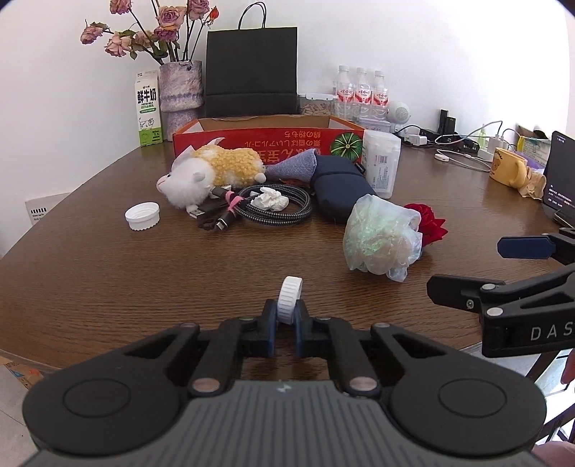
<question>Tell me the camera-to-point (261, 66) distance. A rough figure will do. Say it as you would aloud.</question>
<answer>sixty-one centimetres</answer>
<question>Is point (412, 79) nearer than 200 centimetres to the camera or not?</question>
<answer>yes</answer>
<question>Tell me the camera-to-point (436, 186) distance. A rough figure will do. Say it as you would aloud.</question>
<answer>forty centimetres</answer>
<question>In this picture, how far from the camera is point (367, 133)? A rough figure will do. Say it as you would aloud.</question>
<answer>thirty-two centimetres</answer>
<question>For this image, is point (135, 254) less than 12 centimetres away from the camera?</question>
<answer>no</answer>
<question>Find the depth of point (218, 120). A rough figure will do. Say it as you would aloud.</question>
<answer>fifty-seven centimetres</answer>
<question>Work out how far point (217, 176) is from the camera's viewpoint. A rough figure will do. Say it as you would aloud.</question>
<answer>thirty-two centimetres</answer>
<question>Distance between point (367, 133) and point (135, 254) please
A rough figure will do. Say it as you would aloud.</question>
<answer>thirty-one centimetres</answer>
